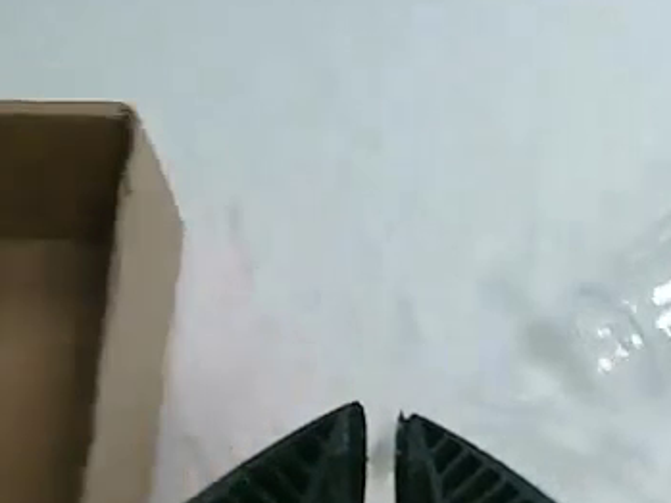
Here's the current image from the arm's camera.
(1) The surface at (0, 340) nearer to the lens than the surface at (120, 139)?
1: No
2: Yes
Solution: 1
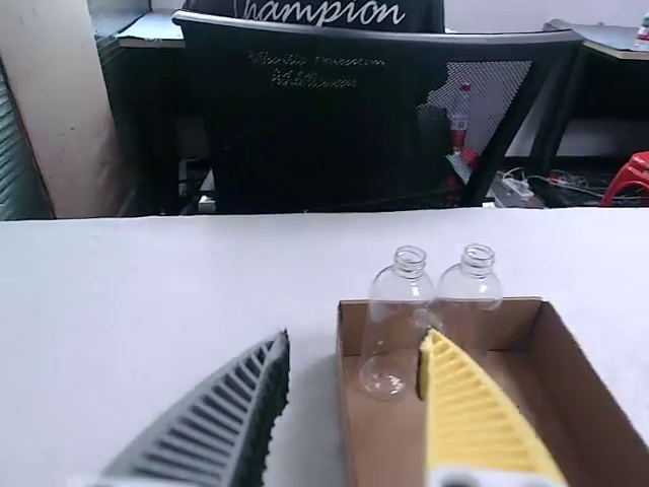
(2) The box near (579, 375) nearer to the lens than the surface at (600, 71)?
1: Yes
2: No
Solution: 1
